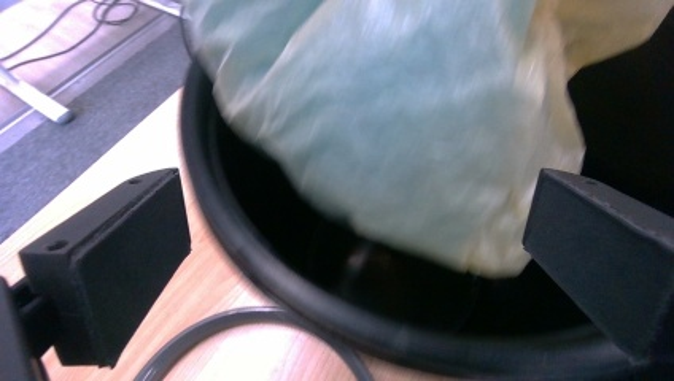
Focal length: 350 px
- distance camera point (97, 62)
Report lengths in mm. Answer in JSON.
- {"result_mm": 1574}
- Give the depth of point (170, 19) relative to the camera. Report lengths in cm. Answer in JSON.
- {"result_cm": 173}
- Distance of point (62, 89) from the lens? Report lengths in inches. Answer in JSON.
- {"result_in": 59}
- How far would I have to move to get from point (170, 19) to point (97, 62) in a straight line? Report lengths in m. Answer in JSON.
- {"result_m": 0.41}
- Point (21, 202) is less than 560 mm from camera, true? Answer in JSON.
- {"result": false}
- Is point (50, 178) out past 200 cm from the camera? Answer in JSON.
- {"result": false}
